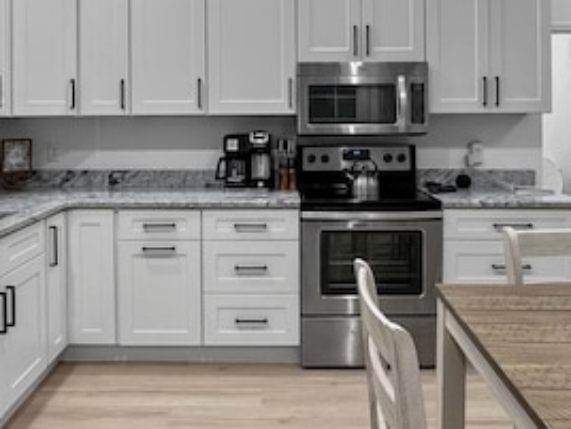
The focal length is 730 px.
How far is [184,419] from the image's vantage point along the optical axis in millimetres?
3306

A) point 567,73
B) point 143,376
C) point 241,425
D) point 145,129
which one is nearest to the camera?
point 241,425

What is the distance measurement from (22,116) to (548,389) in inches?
133

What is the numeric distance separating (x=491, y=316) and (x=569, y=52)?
5.27 metres

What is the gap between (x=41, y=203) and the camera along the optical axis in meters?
3.69

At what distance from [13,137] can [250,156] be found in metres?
1.46

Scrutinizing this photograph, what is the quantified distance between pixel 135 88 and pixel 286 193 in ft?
3.47

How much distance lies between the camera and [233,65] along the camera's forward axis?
4.17m

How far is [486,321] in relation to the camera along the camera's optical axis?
178cm

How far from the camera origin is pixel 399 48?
418 cm

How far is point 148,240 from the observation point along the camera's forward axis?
12.8ft

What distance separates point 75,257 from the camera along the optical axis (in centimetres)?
389

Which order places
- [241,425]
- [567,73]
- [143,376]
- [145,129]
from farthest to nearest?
1. [567,73]
2. [145,129]
3. [143,376]
4. [241,425]

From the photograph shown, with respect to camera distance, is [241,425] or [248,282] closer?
[241,425]

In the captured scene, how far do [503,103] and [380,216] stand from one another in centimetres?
106

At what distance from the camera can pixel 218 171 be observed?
14.7ft

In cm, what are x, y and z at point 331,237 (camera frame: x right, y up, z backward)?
(24, -12, -391)

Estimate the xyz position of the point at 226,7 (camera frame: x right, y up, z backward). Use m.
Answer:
(-0.34, 1.19, -4.13)

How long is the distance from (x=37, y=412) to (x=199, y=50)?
2087 mm

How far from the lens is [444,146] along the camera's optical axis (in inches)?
181

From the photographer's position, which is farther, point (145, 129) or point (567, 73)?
point (567, 73)

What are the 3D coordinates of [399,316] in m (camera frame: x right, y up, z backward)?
(0.60, -0.53, -3.97)

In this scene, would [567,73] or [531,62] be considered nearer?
[531,62]
